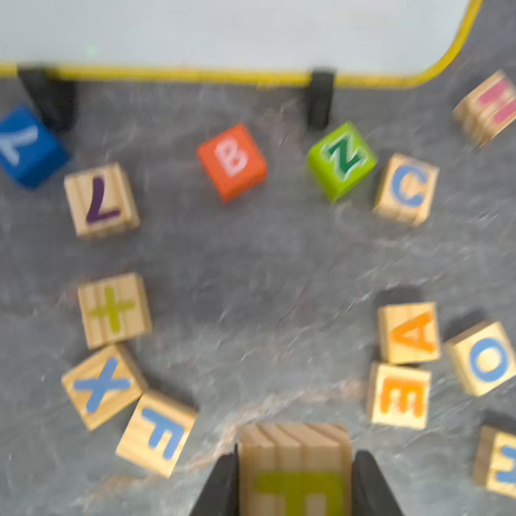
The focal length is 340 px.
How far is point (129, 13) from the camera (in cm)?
16.9
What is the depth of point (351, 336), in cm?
20.4
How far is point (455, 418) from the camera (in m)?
0.205
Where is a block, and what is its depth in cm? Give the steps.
Position in the image: (21, 142)
Edge pixels: (2, 167), (47, 129)
Apparent size = sqrt((47 - 2)**2 + (167 - 129)**2) = 59 px
Physical size ~ 3.0 cm
Distance = focal length * physical size / apparent size = 340 * 3.0 / 59 = 17.3 cm
